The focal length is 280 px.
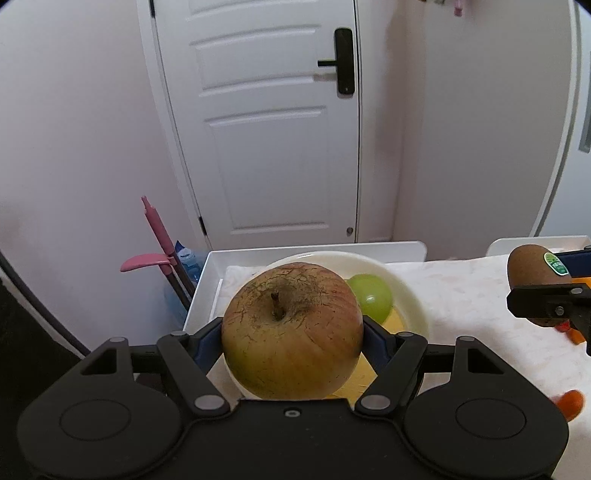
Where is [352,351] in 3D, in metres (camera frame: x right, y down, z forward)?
(0.025, 0.047, 0.112)

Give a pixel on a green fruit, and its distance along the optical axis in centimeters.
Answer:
(372, 302), 24.5 centimeters

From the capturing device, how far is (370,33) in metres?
0.816

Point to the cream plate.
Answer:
(409, 294)

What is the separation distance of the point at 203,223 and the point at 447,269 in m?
1.223

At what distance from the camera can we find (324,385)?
0.348 feet

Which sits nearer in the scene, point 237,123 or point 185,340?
point 185,340

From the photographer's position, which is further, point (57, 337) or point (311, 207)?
point (311, 207)

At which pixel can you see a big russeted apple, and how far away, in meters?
(292,332), 0.108 meters

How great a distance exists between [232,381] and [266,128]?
3.353 ft

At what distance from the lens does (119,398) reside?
0.170ft

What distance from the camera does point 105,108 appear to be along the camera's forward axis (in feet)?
2.140

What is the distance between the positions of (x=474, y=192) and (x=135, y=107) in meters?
1.112

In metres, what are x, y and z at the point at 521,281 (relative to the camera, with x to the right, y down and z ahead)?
(0.136, 0.022, 0.128)

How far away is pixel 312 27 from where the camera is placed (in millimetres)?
815

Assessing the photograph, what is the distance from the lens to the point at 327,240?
4.694 ft

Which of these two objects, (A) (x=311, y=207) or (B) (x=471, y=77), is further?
(A) (x=311, y=207)

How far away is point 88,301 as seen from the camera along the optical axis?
589 mm

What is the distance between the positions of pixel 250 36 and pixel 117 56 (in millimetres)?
482

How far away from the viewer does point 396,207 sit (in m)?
1.288
